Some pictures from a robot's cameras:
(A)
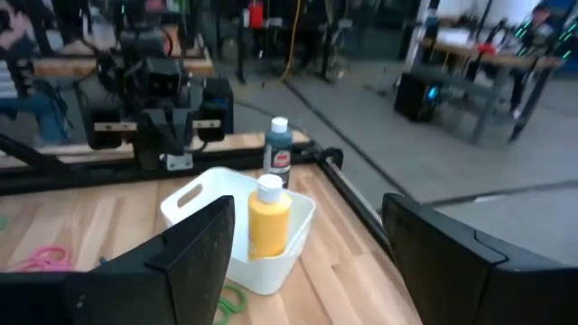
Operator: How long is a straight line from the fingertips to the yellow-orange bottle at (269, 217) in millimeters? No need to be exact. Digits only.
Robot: 223
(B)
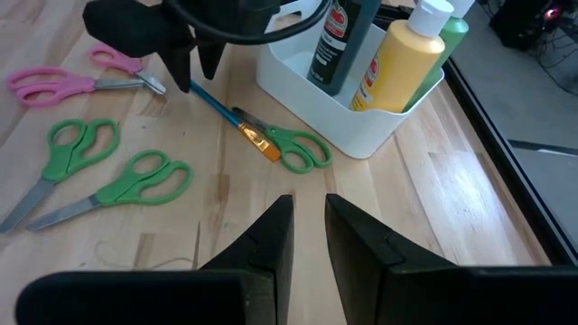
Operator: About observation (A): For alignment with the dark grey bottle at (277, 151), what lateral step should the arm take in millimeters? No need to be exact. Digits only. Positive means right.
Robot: -30
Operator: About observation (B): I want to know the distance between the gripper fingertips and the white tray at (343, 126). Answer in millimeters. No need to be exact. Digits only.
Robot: 215
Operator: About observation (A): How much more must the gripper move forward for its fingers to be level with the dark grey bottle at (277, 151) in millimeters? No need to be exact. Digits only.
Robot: 392
